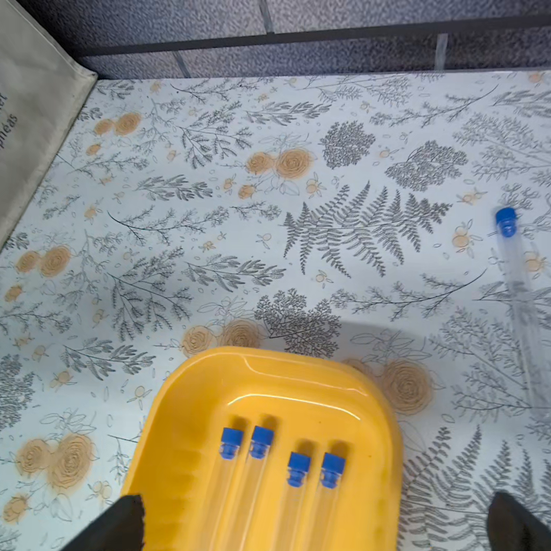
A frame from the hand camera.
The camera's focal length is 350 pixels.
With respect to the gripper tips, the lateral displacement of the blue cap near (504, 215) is 15.8 centimetres right.
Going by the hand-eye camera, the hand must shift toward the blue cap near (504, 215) up.
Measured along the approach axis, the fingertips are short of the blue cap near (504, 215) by 23.1 centimetres.
